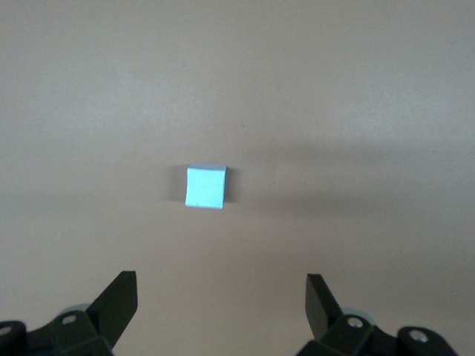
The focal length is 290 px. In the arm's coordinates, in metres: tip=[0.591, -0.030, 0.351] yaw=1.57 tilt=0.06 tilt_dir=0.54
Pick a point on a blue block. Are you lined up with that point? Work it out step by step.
Blue block: pixel (205, 185)
Going straight down, the gripper lands at: (227, 188)
Offset right in the image ≈ -0.034 m
Offset up in the image ≈ 0.014 m
Image right, in the arm's axes = (cos(yaw), sin(yaw)) = (cos(1.57), sin(1.57)) = (0.001, 1.000)
Image up, in the arm's axes = (-sin(yaw), cos(yaw)) = (-1.000, 0.001)
Move = offset right · image right + offset up · image up = -0.034 · (0.001, 1.000) + 0.014 · (-1.000, 0.001) = (-0.014, -0.034) m
Target = tip + move = (0.591, -0.030) + (-0.014, -0.034) = (0.577, -0.064) m
Distance to move = √((-0.014)² + (-0.034)²) = 0.037 m
Lined up (within 0.02 m)? 0.037 ≥ 0.02, so no
